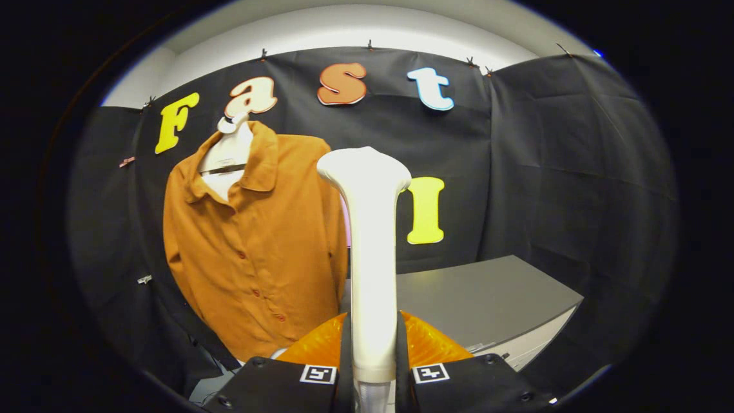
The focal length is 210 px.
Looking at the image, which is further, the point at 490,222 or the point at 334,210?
the point at 490,222

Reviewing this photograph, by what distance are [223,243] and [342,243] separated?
248mm

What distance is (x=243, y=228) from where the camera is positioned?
35.0 cm

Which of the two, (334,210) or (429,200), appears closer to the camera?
(334,210)

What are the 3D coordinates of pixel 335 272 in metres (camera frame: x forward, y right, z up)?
(0.388, -0.063, -0.147)

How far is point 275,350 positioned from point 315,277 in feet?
0.89

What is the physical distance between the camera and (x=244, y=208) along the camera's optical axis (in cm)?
34.8

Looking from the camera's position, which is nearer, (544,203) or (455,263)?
(544,203)

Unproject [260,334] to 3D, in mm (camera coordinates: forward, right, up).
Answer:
(356, -256, -334)

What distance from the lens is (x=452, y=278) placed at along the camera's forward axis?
45.6 cm

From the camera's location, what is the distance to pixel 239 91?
653 mm

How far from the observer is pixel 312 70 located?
696 mm

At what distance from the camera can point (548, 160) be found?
23.54 inches

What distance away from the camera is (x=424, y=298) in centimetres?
38.6

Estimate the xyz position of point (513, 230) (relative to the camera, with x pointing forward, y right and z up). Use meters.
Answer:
(0.786, 0.663, -0.110)

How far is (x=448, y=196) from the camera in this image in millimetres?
849

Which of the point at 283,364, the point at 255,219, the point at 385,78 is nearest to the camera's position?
the point at 283,364

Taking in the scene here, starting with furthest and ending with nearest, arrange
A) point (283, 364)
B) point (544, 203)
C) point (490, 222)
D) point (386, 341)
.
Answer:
1. point (490, 222)
2. point (544, 203)
3. point (386, 341)
4. point (283, 364)

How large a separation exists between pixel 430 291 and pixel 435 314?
8.5 centimetres

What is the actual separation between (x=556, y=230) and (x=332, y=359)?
3.037 ft

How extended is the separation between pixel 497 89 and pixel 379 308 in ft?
3.93

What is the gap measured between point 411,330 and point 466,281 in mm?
407

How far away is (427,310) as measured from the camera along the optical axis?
1.123ft
